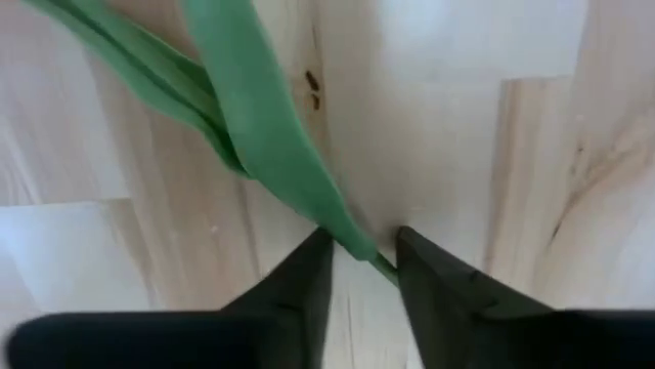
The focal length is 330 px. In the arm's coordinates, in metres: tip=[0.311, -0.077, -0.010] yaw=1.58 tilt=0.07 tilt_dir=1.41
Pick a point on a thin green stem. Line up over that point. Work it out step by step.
Thin green stem: at (381, 263)
Going straight down, the gripper lands at: (364, 242)
Gap right in the image: about 0.005 m
Gap up in the image: about -0.005 m
Image right, in the arm's axes = (cos(yaw), sin(yaw)) = (cos(1.58), sin(1.58)) = (-0.009, 1.000)
Image up, in the arm's axes = (-sin(yaw), cos(yaw)) = (-1.000, -0.009)
Move = gap right * image right + gap up * image up = 0.005 * (-0.009, 1.000) + (-0.005) * (-1.000, -0.009) = (0.005, 0.005) m
Goal = tip + move = (0.311, -0.077) + (0.005, 0.005) = (0.316, -0.072) m
Distance to move = sqrt(0.005^2 + 0.005^2) = 0.007 m
Lined up to begin with (within 0.02 m)? 0.007 < 0.02, so yes
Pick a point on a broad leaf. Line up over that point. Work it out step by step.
Broad leaf: at (256, 122)
Going straight down, the gripper lands at: (364, 242)
Gap right in the image: about -0.031 m
Gap up in the image: about 0.040 m
Image right, in the arm's axes = (cos(yaw), sin(yaw)) = (cos(1.58), sin(1.58)) = (-0.009, 1.000)
Image up, in the arm's axes = (-sin(yaw), cos(yaw)) = (-1.000, -0.009)
Move = gap right * image right + gap up * image up = -0.031 * (-0.009, 1.000) + 0.040 * (-1.000, -0.009) = (-0.040, -0.031) m
Goal = tip + move = (0.311, -0.077) + (-0.040, -0.031) = (0.271, -0.108) m
Distance to move = sqrt((-0.040)^2 + (-0.031)^2) = 0.051 m
Lined up to begin with (within 0.02 m)? 0.051 >= 0.02, so no
